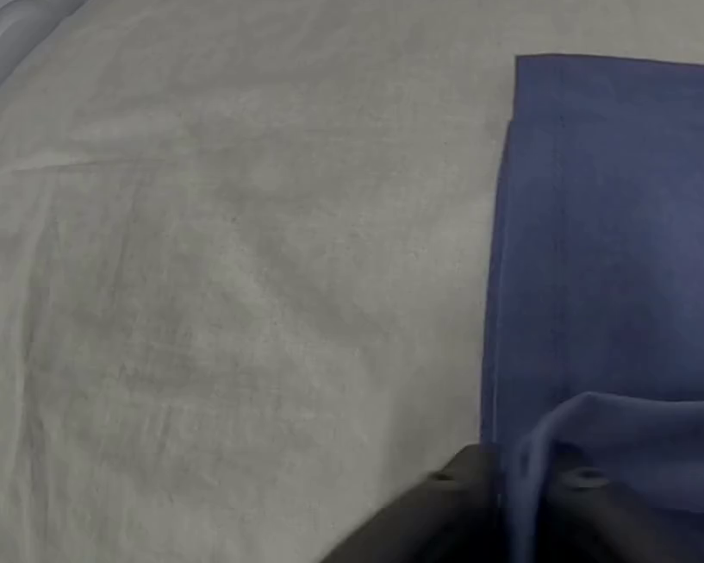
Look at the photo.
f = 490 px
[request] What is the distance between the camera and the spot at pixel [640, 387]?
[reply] The depth is 111 mm.
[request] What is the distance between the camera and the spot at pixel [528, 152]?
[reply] The depth is 166 mm.
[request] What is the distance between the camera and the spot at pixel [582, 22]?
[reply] The depth is 206 mm.
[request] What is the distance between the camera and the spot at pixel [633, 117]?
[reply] The depth is 151 mm.
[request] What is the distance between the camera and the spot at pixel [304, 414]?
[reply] The depth is 156 mm.
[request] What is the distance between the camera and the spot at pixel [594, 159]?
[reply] The depth is 150 mm.
